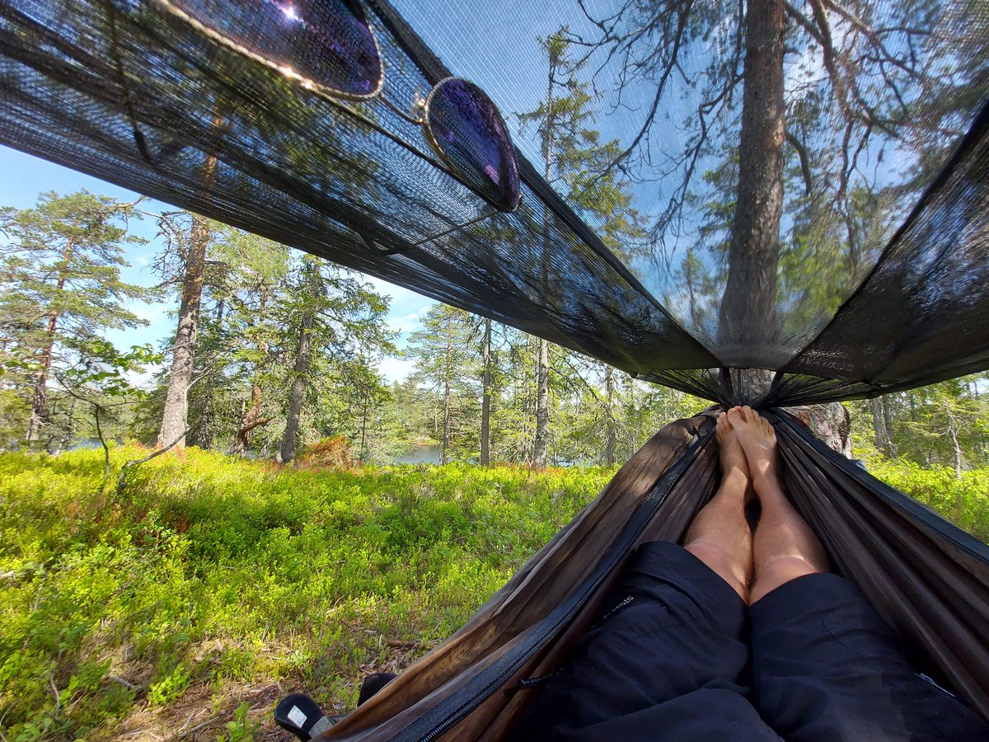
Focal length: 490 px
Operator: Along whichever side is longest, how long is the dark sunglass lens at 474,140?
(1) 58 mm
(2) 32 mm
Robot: 1
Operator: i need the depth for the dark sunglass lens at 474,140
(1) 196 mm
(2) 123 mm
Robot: 1
